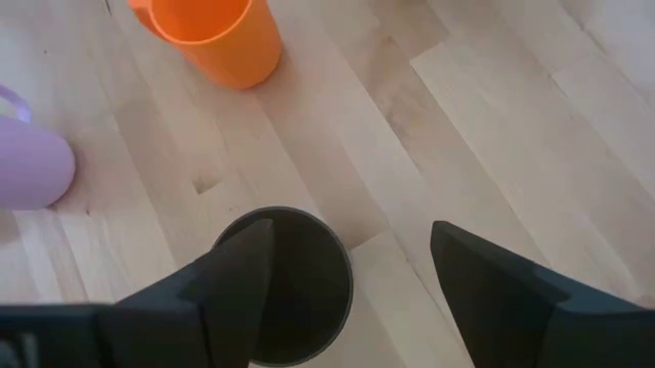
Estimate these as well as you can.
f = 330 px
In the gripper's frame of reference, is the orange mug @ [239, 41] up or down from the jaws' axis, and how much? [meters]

Move 0.069m up.

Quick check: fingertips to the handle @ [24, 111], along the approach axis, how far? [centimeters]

I'd say 23.2cm.

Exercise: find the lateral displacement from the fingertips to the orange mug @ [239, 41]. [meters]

0.076m to the left, more or less.

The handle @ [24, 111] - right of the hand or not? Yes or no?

No

